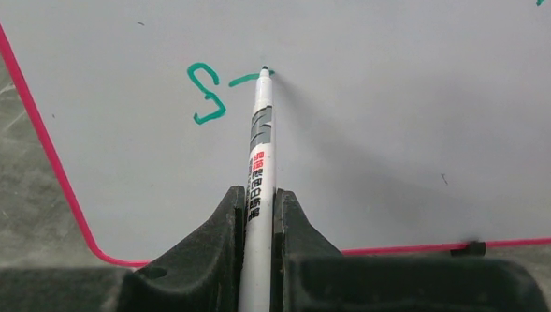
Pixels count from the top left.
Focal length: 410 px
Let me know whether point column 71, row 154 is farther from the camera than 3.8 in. Yes
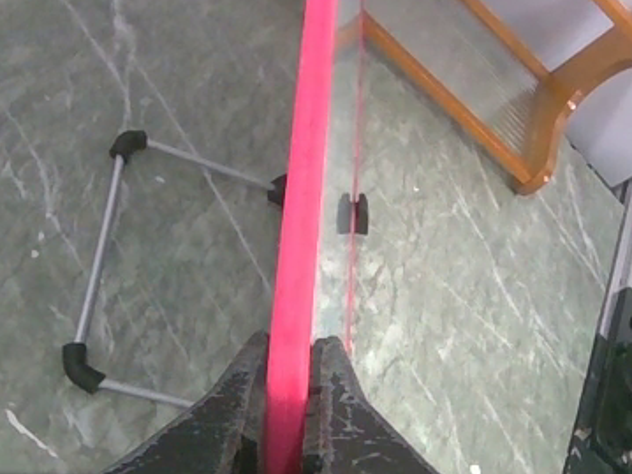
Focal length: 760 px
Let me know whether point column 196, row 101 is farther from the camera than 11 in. Yes
